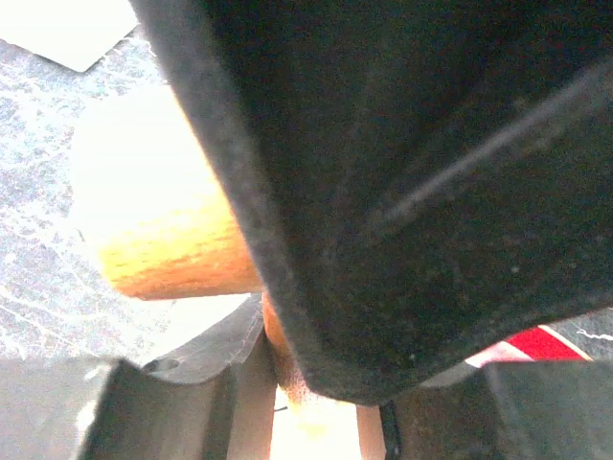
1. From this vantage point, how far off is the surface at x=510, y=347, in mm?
Looks like 246 mm.
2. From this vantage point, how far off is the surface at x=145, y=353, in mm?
Looks like 249 mm.
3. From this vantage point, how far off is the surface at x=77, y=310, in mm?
Looks like 261 mm.
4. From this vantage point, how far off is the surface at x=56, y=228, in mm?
Looks like 289 mm.
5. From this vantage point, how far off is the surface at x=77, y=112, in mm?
Looks like 340 mm.
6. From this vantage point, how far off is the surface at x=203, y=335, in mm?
Looks like 90 mm.
